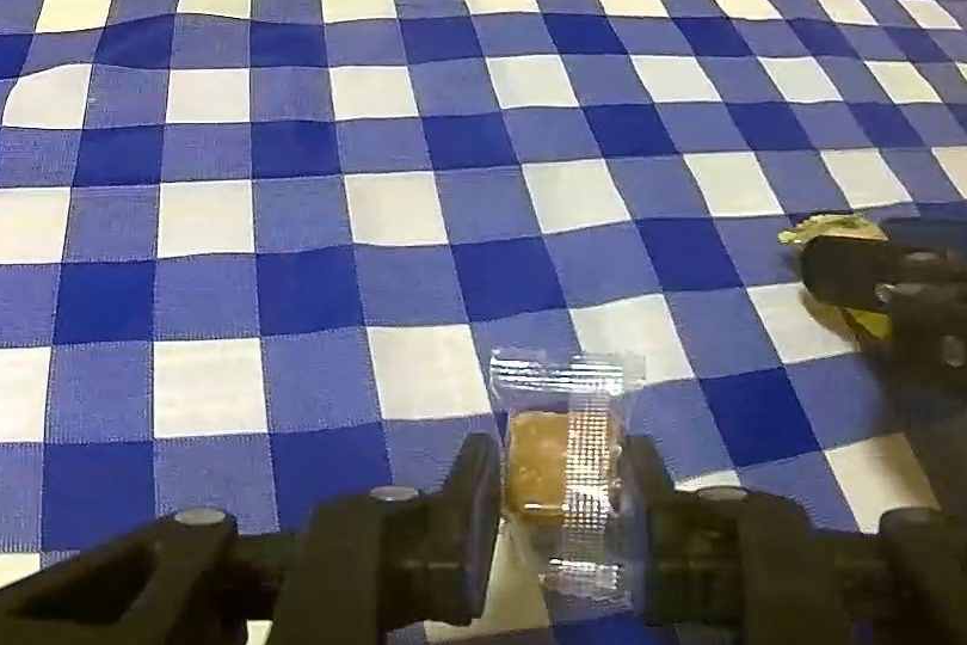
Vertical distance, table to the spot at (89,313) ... 0mm.
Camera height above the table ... 186mm.
